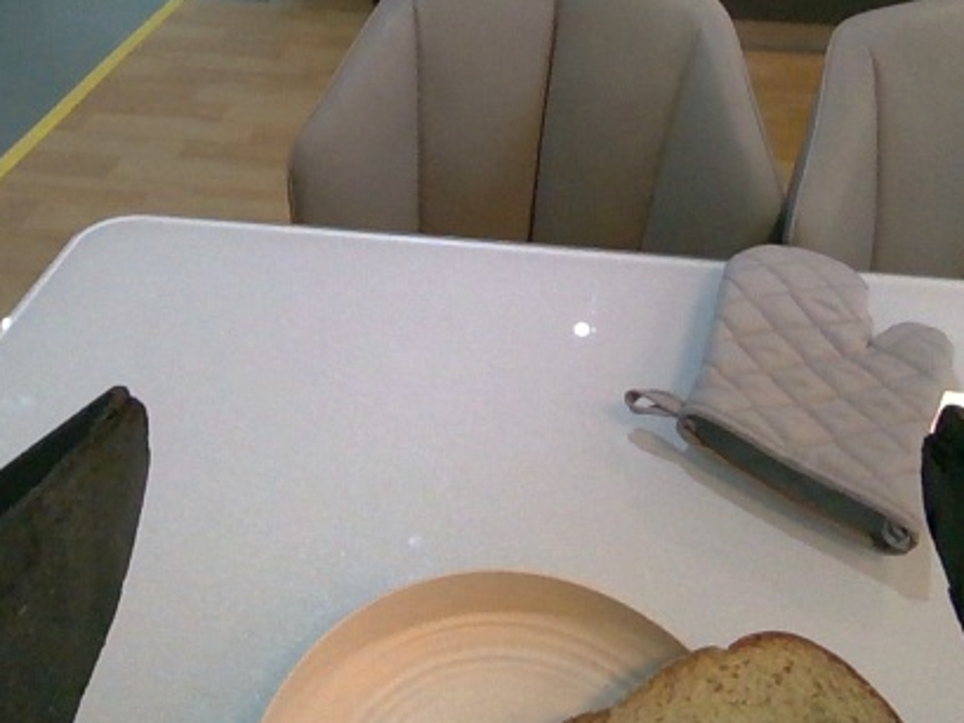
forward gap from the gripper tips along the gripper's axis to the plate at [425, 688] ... 0.196 m
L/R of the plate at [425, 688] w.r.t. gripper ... left
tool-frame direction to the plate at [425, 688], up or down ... down
